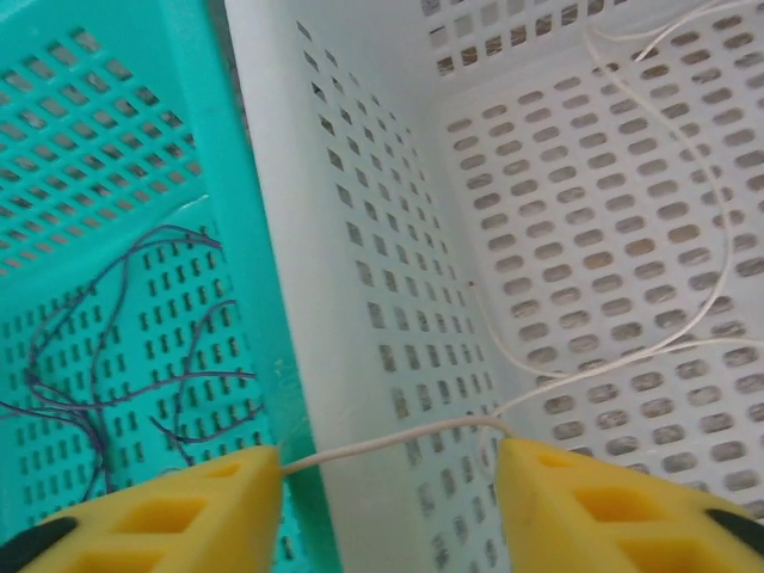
Lining the jaws up with the white basket at pixel x=444, y=142 requires a translation of 2.6 cm to the right and 4.2 cm up.
The three-part move needed to put the fingertips on the teal basket at pixel x=123, y=137 is 11.2 cm to the left, 4.5 cm up and 13.7 cm forward.
The distance between the camera and the white basket at pixel x=444, y=142 comes out to 20.4 cm.
